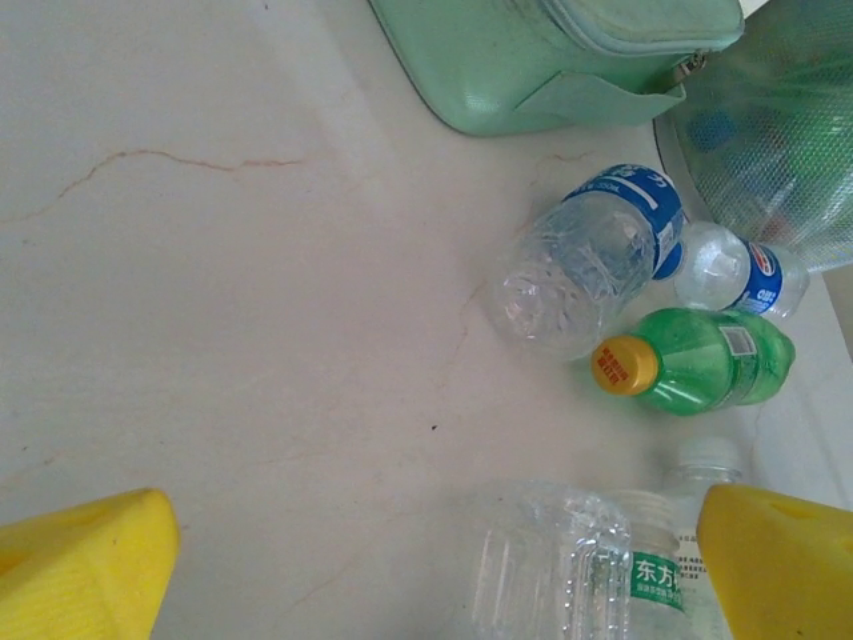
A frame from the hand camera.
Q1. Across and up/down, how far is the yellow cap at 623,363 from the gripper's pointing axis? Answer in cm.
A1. right: 9.3 and down: 5.9

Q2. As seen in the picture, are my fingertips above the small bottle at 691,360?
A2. no

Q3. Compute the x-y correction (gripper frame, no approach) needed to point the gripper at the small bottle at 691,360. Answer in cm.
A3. right: 13.3 and down: 6.4

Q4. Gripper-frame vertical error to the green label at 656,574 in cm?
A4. down: 12.1

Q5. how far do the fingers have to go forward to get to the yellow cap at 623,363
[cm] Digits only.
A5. 15.4

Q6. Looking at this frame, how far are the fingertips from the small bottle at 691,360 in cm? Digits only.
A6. 22.1

